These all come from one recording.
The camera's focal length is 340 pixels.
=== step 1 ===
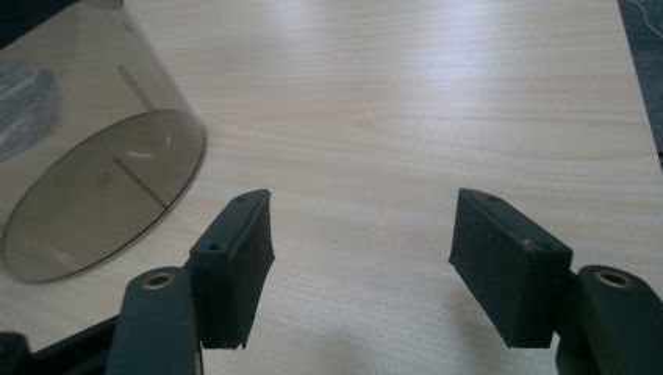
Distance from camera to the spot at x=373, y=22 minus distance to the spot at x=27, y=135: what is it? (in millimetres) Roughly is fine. 128 mm
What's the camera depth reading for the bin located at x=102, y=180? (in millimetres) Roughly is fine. 160 mm
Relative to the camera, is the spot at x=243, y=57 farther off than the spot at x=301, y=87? Yep
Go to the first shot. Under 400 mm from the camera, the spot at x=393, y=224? Yep
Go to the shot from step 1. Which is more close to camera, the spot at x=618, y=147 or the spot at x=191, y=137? The spot at x=618, y=147
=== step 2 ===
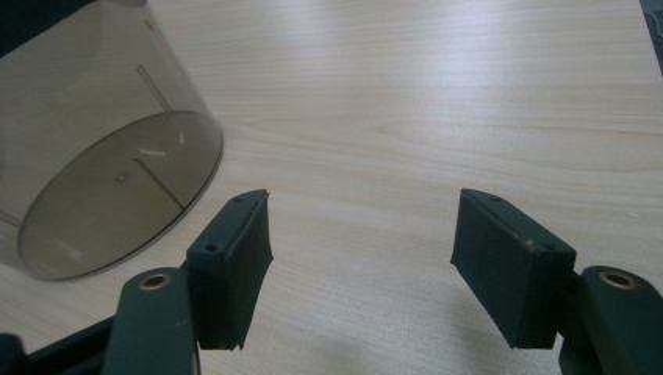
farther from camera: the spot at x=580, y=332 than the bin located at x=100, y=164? Nope
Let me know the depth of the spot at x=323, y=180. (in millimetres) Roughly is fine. 178 mm
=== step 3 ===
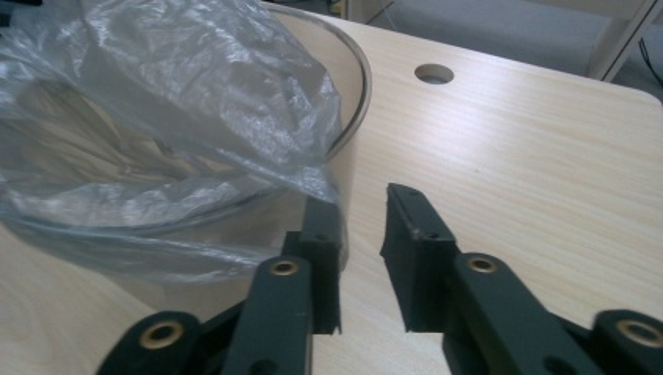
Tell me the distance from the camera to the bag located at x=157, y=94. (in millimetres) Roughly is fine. 150 mm
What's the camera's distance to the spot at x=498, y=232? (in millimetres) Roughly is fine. 281 mm
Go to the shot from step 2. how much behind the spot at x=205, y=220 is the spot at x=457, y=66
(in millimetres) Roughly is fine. 30 mm
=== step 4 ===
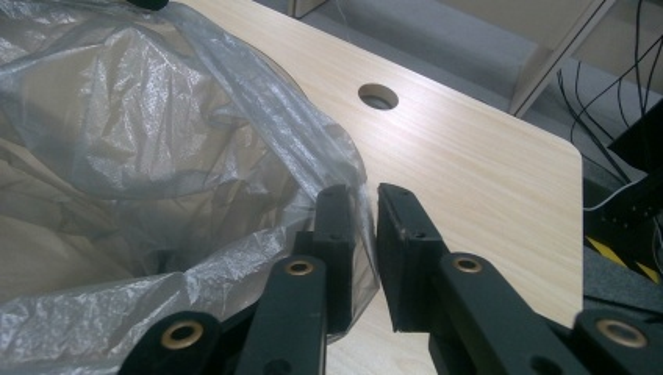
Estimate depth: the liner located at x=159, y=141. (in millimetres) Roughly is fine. 145 mm
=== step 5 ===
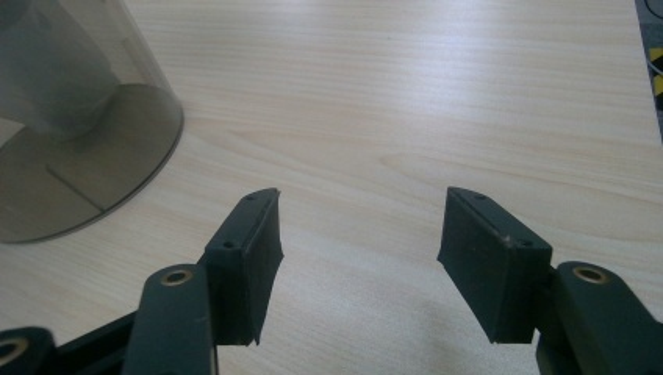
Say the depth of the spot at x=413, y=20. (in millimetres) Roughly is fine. 265 mm
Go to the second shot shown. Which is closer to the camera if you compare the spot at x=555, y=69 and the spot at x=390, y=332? The spot at x=390, y=332
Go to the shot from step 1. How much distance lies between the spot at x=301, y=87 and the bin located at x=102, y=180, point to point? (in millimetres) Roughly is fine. 132 mm
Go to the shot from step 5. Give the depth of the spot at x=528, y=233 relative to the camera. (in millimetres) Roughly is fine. 75 mm
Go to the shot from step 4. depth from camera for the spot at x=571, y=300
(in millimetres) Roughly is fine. 285 mm
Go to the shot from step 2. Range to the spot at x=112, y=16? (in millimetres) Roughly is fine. 139 mm
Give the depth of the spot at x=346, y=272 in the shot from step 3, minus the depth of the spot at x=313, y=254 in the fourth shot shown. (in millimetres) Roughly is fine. 184 mm
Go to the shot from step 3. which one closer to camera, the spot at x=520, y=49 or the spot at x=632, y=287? The spot at x=632, y=287
